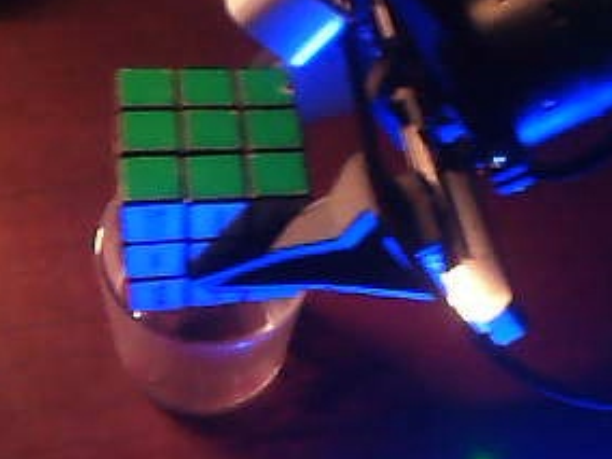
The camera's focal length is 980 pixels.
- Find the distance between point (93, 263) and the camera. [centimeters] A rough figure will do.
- approx. 46 cm
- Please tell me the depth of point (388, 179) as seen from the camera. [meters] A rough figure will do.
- approx. 0.27 m
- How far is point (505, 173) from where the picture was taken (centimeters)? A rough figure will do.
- approx. 31 cm
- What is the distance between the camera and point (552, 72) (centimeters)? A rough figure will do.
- approx. 28 cm
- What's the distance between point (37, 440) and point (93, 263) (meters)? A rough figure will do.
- approx. 0.08 m
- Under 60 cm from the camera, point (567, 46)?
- yes
